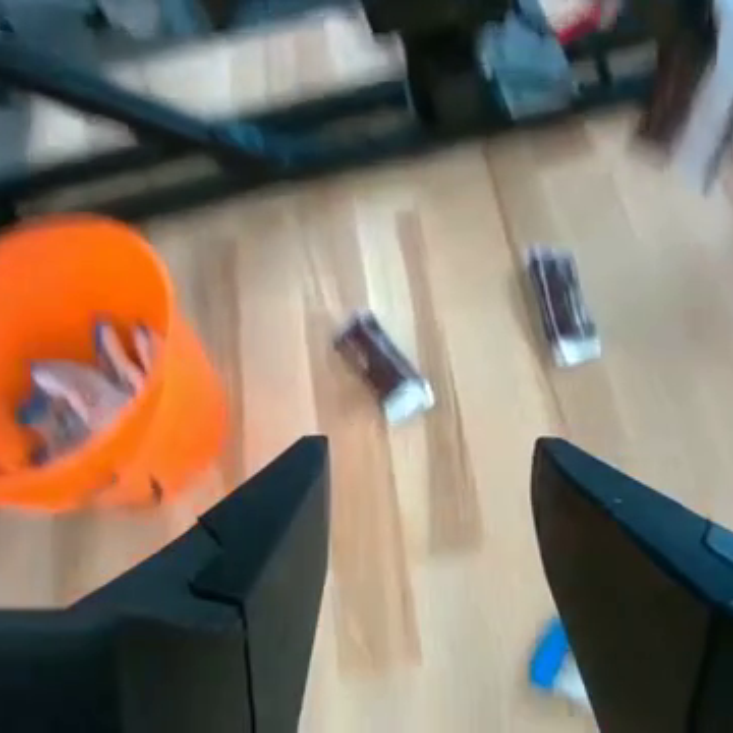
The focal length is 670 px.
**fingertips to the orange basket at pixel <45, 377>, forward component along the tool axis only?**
248 millimetres

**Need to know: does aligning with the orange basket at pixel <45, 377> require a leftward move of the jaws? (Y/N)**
Y

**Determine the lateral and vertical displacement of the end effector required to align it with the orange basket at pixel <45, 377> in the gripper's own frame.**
left 202 millimetres, down 83 millimetres

